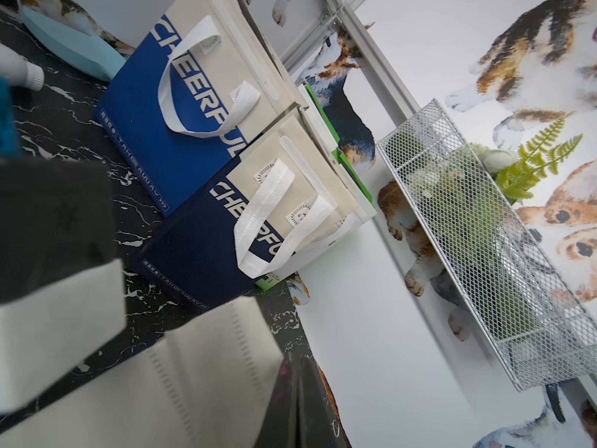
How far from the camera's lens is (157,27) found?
0.336m

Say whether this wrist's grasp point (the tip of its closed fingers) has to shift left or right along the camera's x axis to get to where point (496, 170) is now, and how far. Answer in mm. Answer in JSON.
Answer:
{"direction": "right", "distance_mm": 261}

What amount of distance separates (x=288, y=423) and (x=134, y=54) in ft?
1.454

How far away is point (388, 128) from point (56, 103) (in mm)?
574

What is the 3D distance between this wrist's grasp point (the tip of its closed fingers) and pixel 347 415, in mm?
548

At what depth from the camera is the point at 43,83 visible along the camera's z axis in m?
0.350

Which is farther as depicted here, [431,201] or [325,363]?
[325,363]

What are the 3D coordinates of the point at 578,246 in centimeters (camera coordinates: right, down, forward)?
(44.0, 3.4, 39.1)

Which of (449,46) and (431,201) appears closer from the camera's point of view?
(431,201)

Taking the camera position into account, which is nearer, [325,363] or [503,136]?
[503,136]

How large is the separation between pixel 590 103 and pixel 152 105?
0.674 metres

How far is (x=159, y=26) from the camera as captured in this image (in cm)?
33.5

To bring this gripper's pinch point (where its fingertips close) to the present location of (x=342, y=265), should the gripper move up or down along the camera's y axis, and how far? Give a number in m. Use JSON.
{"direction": "down", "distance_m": 0.037}

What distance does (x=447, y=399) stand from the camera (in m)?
0.447

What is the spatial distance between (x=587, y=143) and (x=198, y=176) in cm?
60.9

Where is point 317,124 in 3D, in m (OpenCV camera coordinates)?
(0.033, -0.161, 0.439)

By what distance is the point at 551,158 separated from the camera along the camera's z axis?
330 millimetres

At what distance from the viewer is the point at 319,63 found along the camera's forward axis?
0.658 metres

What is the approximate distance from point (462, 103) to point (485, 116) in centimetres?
4.9

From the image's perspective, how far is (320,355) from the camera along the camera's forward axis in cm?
56.6

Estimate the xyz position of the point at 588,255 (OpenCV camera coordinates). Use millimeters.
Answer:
(449, 46, 385)

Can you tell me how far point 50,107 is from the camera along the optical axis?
0.339 m

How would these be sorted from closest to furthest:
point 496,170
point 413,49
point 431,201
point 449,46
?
point 496,170 → point 431,201 → point 449,46 → point 413,49

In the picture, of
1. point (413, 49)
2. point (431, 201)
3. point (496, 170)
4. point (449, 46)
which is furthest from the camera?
point (413, 49)

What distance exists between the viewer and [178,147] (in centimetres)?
35.5

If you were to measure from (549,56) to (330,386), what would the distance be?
2.333 feet

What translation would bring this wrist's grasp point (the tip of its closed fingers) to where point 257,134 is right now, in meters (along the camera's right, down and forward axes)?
(-0.056, -0.162, 0.239)
